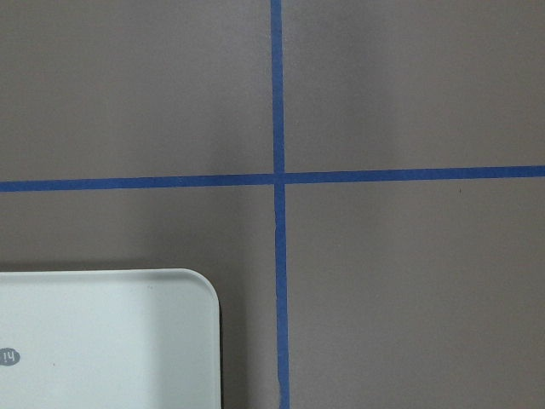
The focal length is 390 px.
depth of the point at (515,260) (m) = 0.353
depth of the point at (516,375) (m) = 0.348
depth of the point at (434,218) (m) = 0.358
depth of the point at (291,266) (m) = 0.361
depth of the point at (246,364) (m) = 0.358
depth of the point at (507,228) (m) = 0.355
distance camera to the point at (454,265) (m) = 0.355
